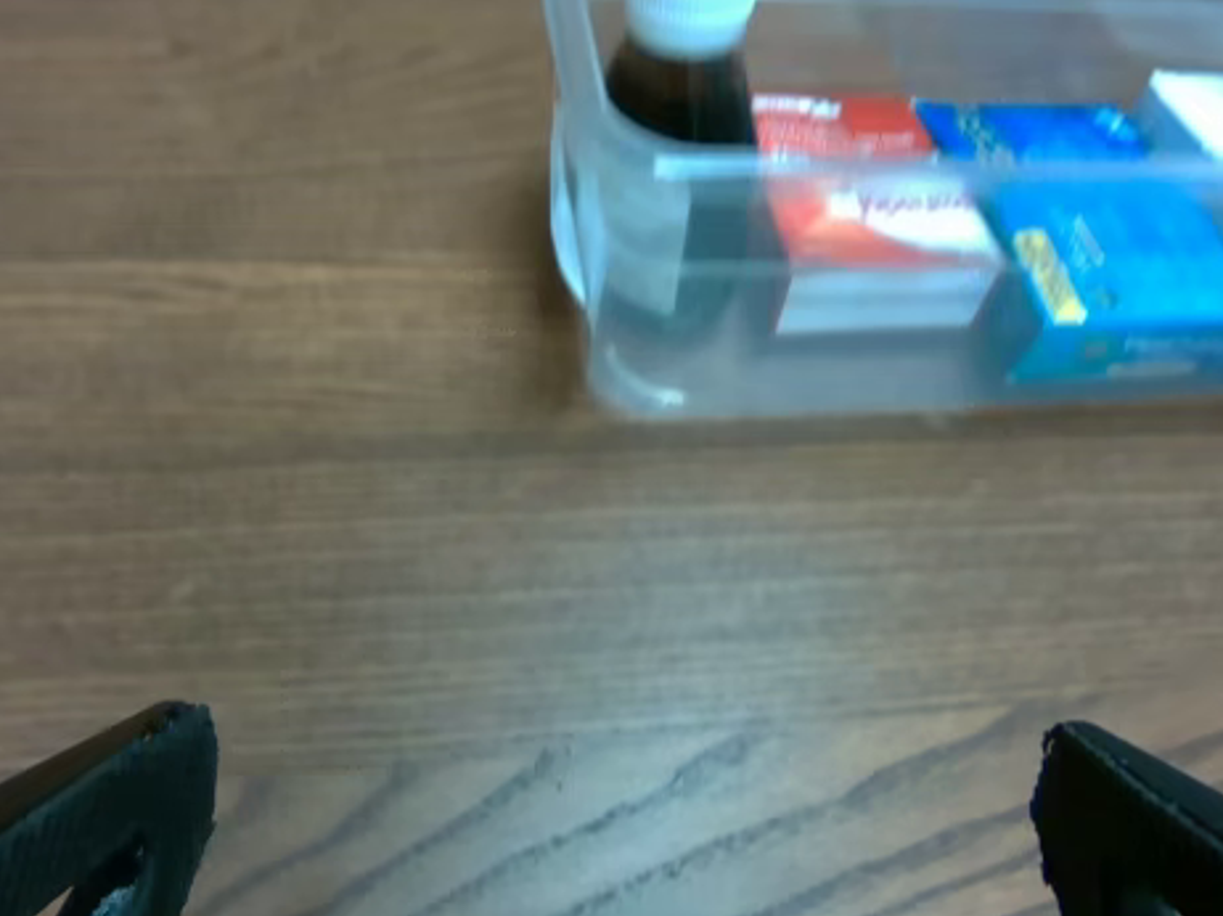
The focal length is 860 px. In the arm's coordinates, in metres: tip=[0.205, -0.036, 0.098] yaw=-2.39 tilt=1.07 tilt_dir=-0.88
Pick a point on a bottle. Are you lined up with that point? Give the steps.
Bottle: pixel (679, 67)
Where the gripper would land, going straight down: (556, 891)
Error right in the picture ≈ 0.015 m
Error up in the picture ≈ 0.164 m
Picture right, in the arm's axes = (cos(yaw), sin(yaw)) = (cos(-2.39), sin(-2.39)) = (-0.731, -0.683)
Picture up, in the arm's axes = (-sin(yaw), cos(yaw)) = (0.683, -0.731)
Move = error right × picture right + error up × picture up = 0.015 × (-0.731, -0.683) + 0.164 × (0.683, -0.731) = (0.101, -0.130) m
New position = tip + move = (0.205, -0.036) + (0.101, -0.130) = (0.306, -0.166) m
Distance to move = √(0.101² + (-0.130)²) = 0.165 m
Lined up (within 0.02 m)? 0.165 ≥ 0.02, so no
